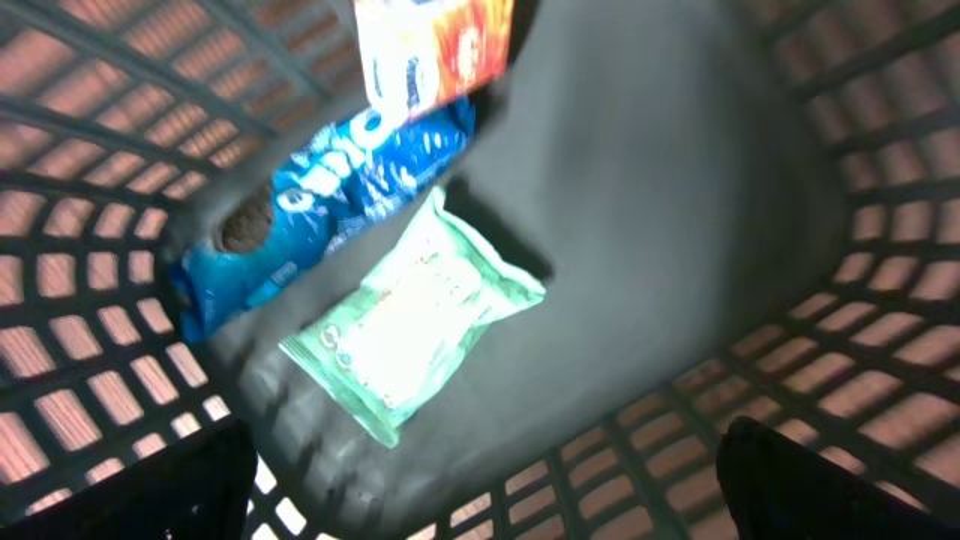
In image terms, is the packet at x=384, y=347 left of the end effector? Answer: yes
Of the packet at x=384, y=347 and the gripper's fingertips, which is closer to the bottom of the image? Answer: The gripper's fingertips are nearer the bottom of the image than the packet at x=384, y=347.
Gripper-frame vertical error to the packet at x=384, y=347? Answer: The up/down offset of the packet at x=384, y=347 from the tool axis, in the end effector's frame, is 2.9 inches down.
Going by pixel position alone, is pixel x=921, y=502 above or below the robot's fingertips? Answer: Pixel x=921, y=502 appears below the robot's fingertips in the image.
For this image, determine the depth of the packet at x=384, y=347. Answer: From the lens, the packet at x=384, y=347 is about 10.0 inches away.
